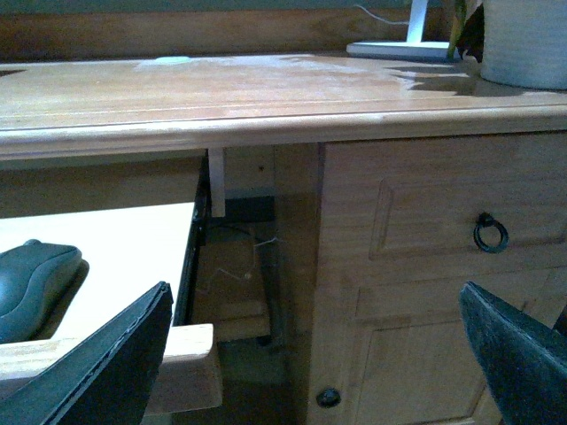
Along the gripper's pointing direction, would the pale pull-out tray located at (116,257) lie beyond a 310 mm advance? True or false?
False
How much do the fingers need to go left or right to get in line with the mouse (mm)?
156 mm to the left
Which direction and how far sideways to align the fingertips with the pale pull-out tray (mm)?
135 mm to the left
